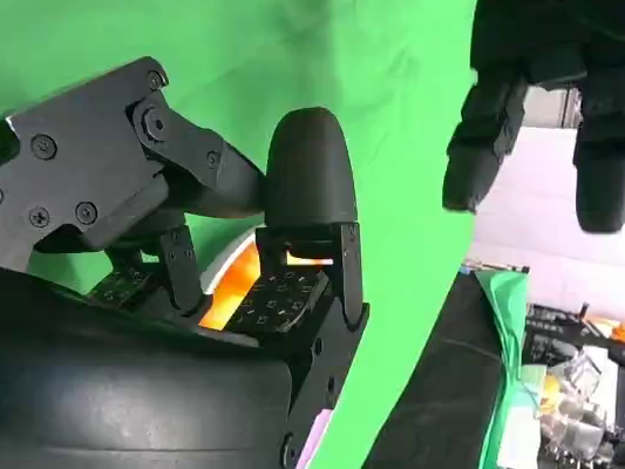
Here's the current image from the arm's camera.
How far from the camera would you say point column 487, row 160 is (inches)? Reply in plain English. The distance from the camera to point column 487, row 160 is 9.4 in.
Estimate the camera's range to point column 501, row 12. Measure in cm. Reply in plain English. Along the camera's viewing axis, point column 501, row 12 is 23.6 cm out.
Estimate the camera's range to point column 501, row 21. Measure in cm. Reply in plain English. Point column 501, row 21 sits 23.7 cm from the camera.
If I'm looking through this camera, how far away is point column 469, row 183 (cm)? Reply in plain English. The depth of point column 469, row 183 is 23.6 cm.
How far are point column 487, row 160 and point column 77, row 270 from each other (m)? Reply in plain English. Going straight from point column 487, row 160 to point column 77, row 270 covers 0.197 m.
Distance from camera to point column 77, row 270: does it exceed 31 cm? No.
